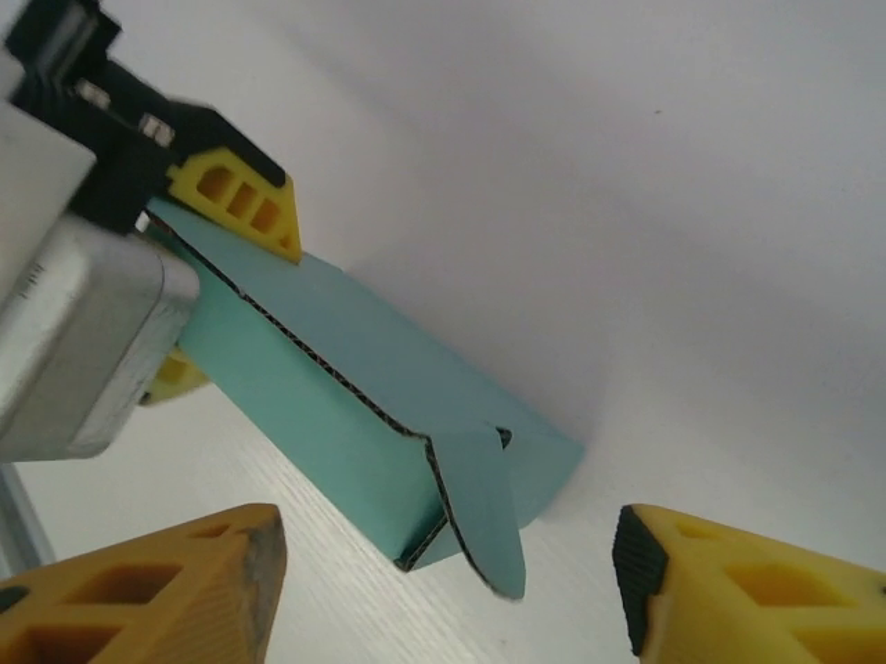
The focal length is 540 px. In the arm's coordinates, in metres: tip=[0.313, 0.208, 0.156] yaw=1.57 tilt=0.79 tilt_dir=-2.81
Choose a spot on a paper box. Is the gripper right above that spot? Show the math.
Paper box: pixel (435, 462)
Where the gripper would land: (504, 521)
Gap right in the image ≈ -0.008 m
Gap up in the image ≈ 0.013 m
Image right, in the arm's axes = (cos(yaw), sin(yaw)) = (cos(1.57), sin(1.57)) = (0.001, 1.000)
Image up, in the arm's axes = (-sin(yaw), cos(yaw)) = (-1.000, 0.001)
Move = gap right * image right + gap up * image up = -0.008 * (0.001, 1.000) + 0.013 * (-1.000, 0.001) = (-0.013, -0.008) m
Target = tip + move = (0.313, 0.208) + (-0.013, -0.008) = (0.300, 0.200) m
Distance to move = sqrt((-0.013)^2 + (-0.008)^2) = 0.015 m
Lined up (within 0.02 m)? 0.015 < 0.02, so yes
